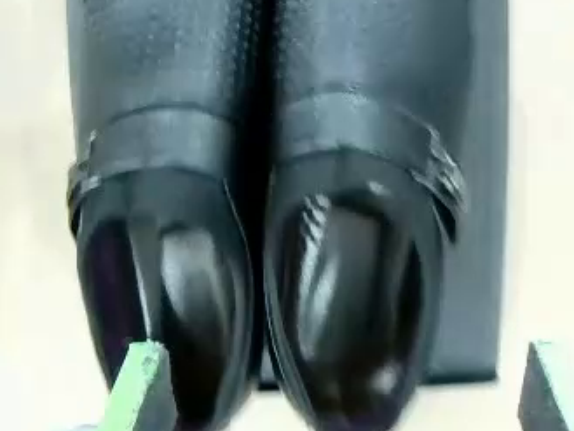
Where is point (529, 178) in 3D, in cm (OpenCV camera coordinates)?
(15.2, -2.2, 37.6)

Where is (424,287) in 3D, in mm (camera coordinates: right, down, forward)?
(47, 25, 214)

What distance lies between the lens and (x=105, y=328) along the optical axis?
0.218 meters

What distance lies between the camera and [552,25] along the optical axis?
37.6 cm

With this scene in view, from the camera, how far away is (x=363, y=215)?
0.200 metres

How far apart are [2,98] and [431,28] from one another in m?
0.304

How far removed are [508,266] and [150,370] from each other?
0.978ft

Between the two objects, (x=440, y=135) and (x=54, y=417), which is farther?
(x=54, y=417)

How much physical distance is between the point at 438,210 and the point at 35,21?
12.43 inches

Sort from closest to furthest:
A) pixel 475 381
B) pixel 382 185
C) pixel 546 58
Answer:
pixel 382 185
pixel 475 381
pixel 546 58

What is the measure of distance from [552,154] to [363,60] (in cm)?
21.5

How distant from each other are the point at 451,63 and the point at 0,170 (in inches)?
12.11

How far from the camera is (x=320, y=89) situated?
214 mm

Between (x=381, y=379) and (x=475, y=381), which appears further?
(x=475, y=381)

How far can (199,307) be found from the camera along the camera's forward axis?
20.9 centimetres

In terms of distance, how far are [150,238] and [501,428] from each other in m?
0.282

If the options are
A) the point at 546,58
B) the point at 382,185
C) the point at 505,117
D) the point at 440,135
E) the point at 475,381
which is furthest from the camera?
the point at 546,58

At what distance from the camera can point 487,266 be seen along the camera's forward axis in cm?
30.2

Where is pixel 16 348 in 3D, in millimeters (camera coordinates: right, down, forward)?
(-184, 91, 397)

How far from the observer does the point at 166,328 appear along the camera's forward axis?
0.679 ft

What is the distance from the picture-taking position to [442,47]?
227 millimetres

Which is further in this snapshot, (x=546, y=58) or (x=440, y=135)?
(x=546, y=58)

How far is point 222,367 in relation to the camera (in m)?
0.219
